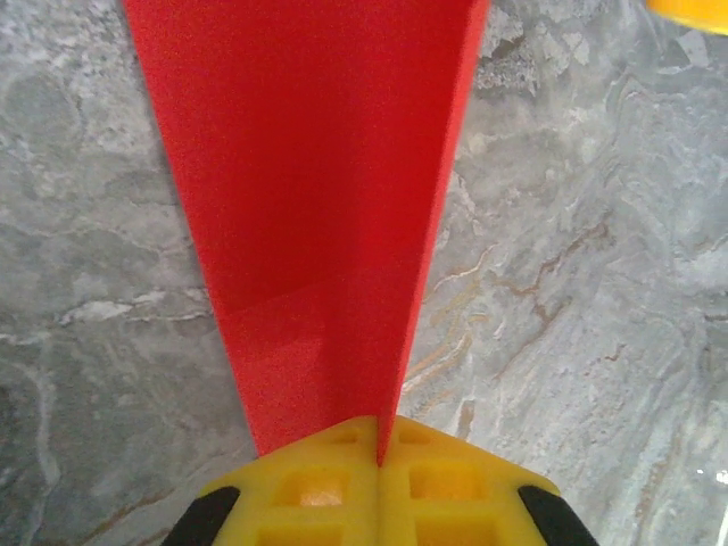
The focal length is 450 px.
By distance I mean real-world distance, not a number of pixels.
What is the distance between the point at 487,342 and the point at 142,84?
11.0 centimetres

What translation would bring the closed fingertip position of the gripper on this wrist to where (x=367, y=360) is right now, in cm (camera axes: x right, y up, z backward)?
(-0.2, 1.4, -1.4)

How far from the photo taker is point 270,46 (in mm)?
94

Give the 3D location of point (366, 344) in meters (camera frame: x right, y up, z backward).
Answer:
(-0.001, -0.017, -0.107)

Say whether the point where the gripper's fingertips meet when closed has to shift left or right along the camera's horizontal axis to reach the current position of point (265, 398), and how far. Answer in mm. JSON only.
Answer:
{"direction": "left", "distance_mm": 24}

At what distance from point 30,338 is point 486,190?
0.118 meters

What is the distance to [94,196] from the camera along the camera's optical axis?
79 millimetres

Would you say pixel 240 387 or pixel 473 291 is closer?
pixel 240 387

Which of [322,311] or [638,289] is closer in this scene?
[322,311]

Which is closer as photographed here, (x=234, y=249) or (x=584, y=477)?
(x=234, y=249)

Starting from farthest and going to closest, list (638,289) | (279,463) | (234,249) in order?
(638,289), (234,249), (279,463)

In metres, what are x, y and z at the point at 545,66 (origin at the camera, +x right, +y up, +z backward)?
(0.062, 0.072, -0.155)

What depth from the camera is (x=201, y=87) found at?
8.7 cm

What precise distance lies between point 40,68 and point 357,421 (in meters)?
0.084

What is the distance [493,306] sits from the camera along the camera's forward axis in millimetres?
138

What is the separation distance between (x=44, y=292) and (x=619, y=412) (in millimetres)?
195

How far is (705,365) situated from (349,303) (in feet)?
0.721

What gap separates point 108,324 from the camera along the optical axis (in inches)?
3.16

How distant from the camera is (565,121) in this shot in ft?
0.530

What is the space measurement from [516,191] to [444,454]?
99 millimetres

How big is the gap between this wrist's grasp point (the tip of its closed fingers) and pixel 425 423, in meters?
0.033

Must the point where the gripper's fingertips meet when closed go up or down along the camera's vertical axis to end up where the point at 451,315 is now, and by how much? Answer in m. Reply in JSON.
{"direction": "up", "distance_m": 0.023}

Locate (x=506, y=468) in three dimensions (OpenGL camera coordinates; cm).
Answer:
(2.1, -3.0, -6.7)

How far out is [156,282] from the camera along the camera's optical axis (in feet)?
0.278

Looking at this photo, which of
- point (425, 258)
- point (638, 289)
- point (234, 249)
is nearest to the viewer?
point (234, 249)

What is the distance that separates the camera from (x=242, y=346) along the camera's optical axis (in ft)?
0.305

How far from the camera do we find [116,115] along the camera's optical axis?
8.1 centimetres
